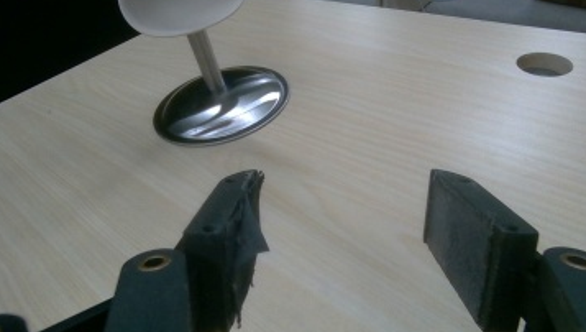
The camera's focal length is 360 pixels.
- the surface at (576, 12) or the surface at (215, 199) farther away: the surface at (576, 12)
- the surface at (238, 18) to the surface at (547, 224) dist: 19.0 inches
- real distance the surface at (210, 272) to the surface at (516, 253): 2.3 inches
